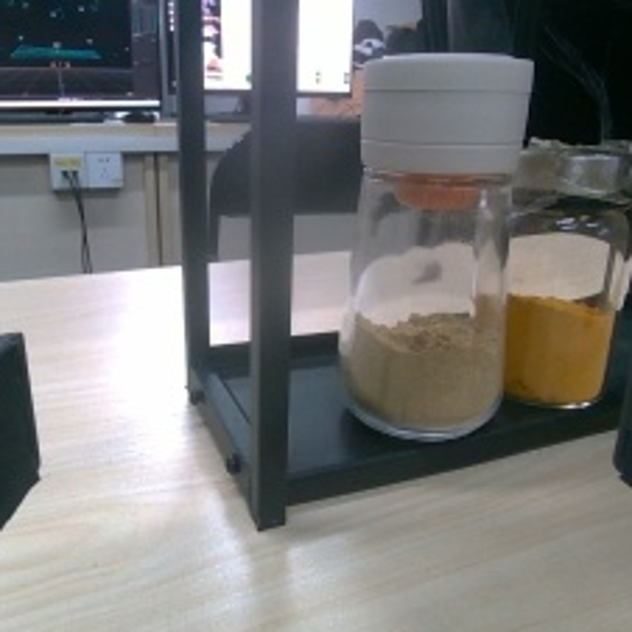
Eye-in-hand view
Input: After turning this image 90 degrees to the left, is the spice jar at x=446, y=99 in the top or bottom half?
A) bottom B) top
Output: B) top
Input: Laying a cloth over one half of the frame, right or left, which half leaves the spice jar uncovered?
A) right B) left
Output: B) left
